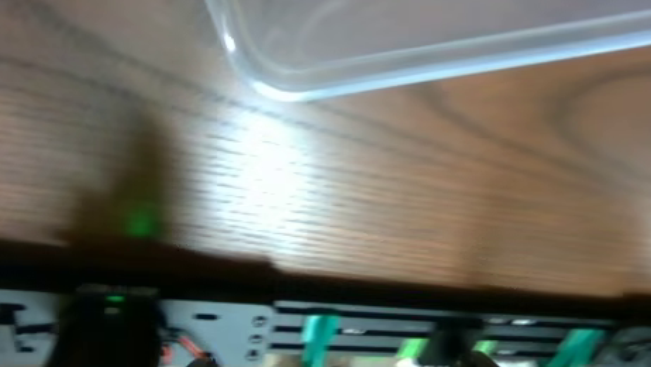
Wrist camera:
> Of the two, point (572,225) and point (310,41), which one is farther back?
point (572,225)
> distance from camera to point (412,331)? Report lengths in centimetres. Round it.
35
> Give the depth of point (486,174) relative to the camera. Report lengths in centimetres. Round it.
29
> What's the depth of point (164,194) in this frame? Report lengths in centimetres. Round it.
28
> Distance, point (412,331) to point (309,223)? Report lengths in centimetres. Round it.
13
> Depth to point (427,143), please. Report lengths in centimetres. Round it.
28
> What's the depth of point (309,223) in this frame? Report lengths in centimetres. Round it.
30
